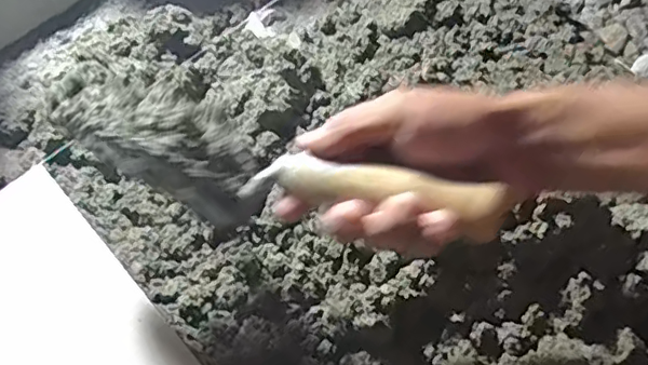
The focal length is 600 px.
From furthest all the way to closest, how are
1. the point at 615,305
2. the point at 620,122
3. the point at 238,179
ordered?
the point at 615,305, the point at 238,179, the point at 620,122

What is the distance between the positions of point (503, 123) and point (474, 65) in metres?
0.268

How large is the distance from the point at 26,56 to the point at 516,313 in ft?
1.949

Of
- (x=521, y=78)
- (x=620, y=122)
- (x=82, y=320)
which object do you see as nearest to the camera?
(x=620, y=122)

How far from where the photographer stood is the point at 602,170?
1.040ft

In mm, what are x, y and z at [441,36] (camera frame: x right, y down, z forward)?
(117, -147, 602)

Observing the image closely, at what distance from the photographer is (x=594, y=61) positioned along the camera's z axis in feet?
1.897

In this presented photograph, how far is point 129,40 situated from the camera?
2.120 ft

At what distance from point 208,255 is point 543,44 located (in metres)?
0.380

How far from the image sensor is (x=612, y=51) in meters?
0.639

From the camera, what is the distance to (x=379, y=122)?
33.1cm

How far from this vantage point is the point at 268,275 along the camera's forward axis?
0.505 metres

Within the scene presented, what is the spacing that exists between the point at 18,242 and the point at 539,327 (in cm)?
42.9

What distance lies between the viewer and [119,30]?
2.156 ft

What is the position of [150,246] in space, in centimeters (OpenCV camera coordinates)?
(-15.8, 5.8, 54.7)

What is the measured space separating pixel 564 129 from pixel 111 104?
0.859 feet

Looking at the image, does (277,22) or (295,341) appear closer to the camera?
(295,341)

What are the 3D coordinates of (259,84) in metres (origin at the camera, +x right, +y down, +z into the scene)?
(-0.059, -0.090, 0.556)

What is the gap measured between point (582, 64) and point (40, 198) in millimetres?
517

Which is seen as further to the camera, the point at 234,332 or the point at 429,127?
the point at 234,332

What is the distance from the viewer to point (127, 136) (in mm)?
342

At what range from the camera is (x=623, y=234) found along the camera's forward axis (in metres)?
0.433

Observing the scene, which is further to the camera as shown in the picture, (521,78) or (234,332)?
(521,78)
